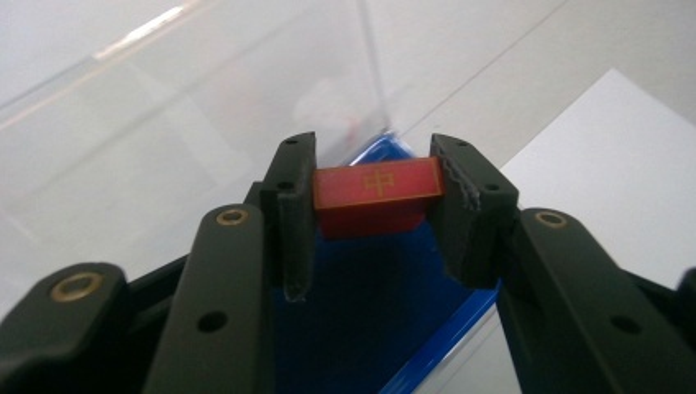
From the camera's viewpoint, the farther of the small red block at <378, 187> and the blue tray at <370, 327> is the blue tray.
From the camera's viewpoint, the farther of the spot at pixel <33, 35> and the spot at pixel <649, 263> is the spot at pixel <33, 35>.
From the camera's viewpoint, the farther of the spot at pixel <53, 248> and the spot at pixel <169, 46> is the spot at pixel <169, 46>.
From the camera's viewpoint, the farther of the spot at pixel <622, 63> and the spot at pixel <647, 247> is the spot at pixel <622, 63>.
The spot at pixel <462, 123> has a depth from the camera of 18.3 cm.
